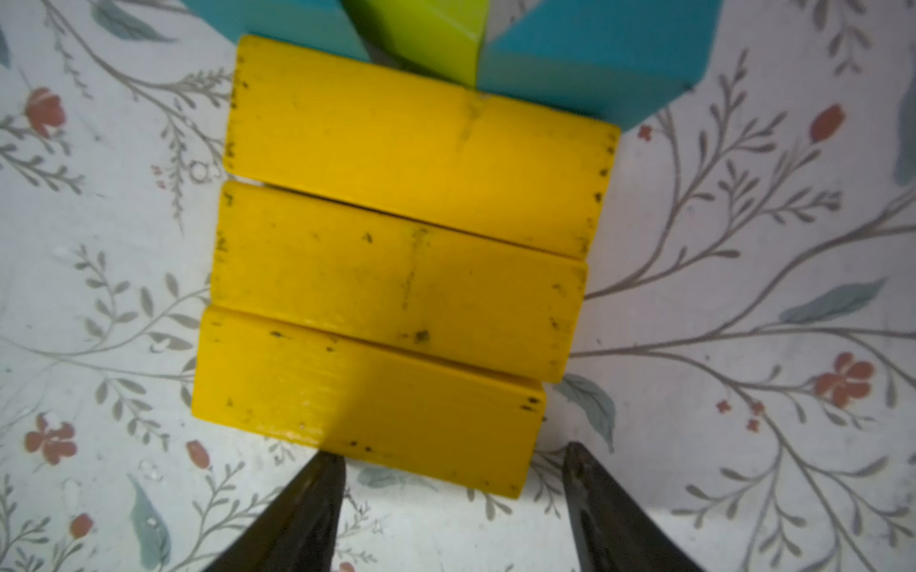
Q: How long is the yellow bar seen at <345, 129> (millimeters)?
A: 89 mm.
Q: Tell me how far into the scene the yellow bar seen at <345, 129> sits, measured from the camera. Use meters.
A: 0.075 m.
